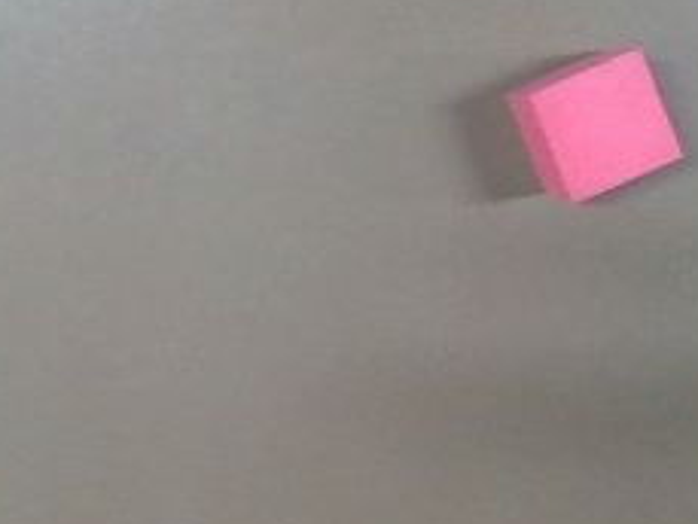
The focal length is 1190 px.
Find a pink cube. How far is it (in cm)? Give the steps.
Position in the image: (595, 123)
Edge pixels: (531, 150), (658, 100)
Size in the image = sqrt((658 - 531)^2 + (150 - 100)^2) = 136 px
Actual size ≈ 6.6 cm
Distance from the camera = focal length * actual size / size in the image = 1190 * 6.6 / 136 = 57.8 cm
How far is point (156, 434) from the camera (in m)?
0.663
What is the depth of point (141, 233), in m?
0.652
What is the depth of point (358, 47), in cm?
63.9
